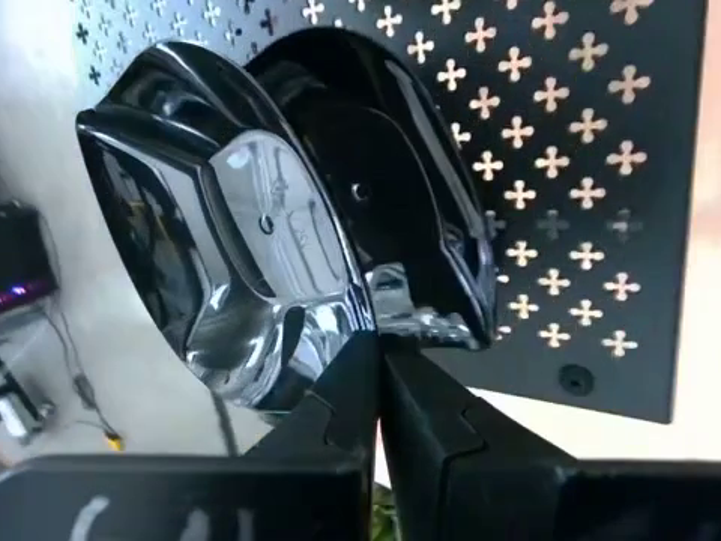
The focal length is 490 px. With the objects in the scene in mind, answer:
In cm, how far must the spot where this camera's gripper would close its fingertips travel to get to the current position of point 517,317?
4.8

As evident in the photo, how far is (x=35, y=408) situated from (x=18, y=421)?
145 mm

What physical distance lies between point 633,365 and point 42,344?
3128mm

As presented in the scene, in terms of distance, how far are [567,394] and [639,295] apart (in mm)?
36

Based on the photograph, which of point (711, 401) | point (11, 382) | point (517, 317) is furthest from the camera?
point (11, 382)

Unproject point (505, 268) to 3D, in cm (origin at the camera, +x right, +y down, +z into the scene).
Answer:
(3.9, -0.1, 13.5)

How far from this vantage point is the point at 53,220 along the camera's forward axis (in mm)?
2092

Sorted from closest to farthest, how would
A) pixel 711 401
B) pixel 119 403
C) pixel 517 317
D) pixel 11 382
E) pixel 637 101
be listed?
pixel 637 101 → pixel 517 317 → pixel 711 401 → pixel 119 403 → pixel 11 382

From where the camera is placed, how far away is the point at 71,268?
2171mm

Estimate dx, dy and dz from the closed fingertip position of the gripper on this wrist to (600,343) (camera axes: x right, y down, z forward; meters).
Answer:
(0.057, -0.001, 0.019)

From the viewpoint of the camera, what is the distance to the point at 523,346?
0.140 metres

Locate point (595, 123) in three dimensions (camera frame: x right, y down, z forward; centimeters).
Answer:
(5.3, -3.3, 11.1)

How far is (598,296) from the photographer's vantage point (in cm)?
12.4

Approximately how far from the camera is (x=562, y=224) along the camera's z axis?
0.123m

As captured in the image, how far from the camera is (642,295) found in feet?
0.391

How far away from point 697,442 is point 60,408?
3303 mm

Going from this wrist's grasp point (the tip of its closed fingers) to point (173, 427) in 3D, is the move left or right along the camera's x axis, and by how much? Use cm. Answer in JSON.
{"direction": "left", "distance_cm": 87.7}

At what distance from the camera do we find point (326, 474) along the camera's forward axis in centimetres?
3.4

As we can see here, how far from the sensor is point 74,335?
2.387m

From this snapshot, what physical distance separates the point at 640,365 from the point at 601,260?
0.096 ft

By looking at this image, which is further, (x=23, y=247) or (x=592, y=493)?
(x=23, y=247)

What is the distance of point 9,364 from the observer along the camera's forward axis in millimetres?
2915

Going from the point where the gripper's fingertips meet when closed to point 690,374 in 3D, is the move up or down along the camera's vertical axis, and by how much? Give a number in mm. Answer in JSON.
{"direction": "down", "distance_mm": 33}

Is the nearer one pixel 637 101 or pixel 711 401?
pixel 637 101

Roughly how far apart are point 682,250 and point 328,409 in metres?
0.091

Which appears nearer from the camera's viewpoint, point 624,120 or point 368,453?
point 368,453

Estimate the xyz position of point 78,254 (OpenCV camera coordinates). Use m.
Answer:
(-1.249, -0.070, 2.097)
